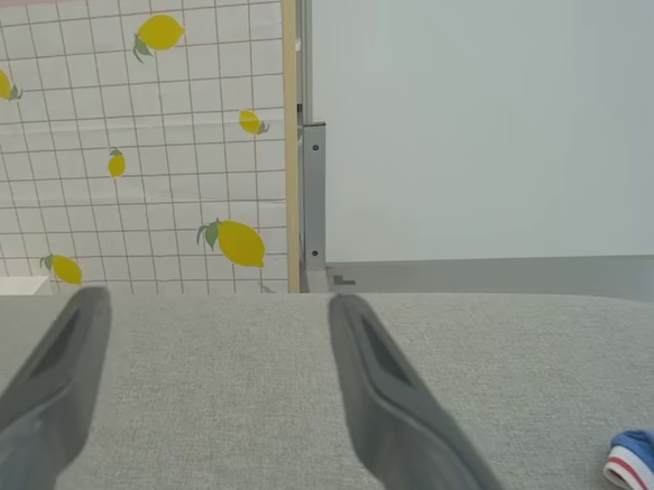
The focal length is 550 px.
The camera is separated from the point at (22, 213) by 37 inches.
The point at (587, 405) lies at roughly 14 inches from the camera.
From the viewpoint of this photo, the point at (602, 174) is 46 inches away.
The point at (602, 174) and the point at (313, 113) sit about 21 inches from each other.
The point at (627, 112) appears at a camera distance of 44 inches.
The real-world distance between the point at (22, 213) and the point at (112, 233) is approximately 7 inches.
